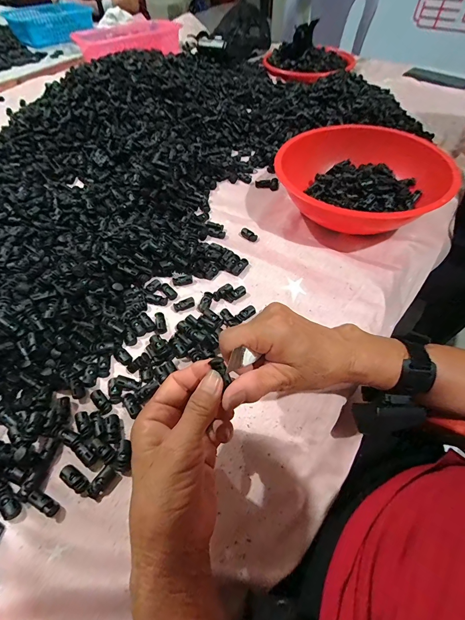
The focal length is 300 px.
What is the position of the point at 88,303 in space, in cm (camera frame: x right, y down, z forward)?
(-17.5, -0.8, 36.5)

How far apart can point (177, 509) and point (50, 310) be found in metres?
0.27

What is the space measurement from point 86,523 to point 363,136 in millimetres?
640

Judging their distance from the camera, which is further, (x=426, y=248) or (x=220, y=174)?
(x=220, y=174)

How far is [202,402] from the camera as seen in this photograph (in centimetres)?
21.4

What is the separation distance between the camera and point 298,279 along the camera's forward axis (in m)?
0.41

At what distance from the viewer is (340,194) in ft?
1.59

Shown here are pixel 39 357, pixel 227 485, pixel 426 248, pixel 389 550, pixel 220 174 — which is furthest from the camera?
pixel 220 174

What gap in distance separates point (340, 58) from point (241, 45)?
0.964ft

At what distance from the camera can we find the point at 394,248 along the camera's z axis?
0.45m

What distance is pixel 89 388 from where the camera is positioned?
329 mm

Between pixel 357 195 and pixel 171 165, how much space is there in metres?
0.30

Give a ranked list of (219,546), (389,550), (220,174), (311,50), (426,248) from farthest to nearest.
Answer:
(311,50), (220,174), (426,248), (219,546), (389,550)

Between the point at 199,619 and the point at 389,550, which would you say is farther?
the point at 389,550

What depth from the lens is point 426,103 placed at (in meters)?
0.77

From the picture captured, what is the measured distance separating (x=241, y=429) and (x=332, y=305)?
0.20m

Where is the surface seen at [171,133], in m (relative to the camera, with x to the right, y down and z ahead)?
(-0.110, -0.313, 0.551)

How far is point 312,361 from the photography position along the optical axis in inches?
9.75

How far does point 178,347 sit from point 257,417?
0.12 metres

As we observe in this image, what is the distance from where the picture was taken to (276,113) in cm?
63.8

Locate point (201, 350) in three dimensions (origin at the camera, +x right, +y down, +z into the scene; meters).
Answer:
(-0.036, 0.047, 0.348)

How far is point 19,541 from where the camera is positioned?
0.24 m

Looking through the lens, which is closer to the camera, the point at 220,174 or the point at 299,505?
the point at 299,505
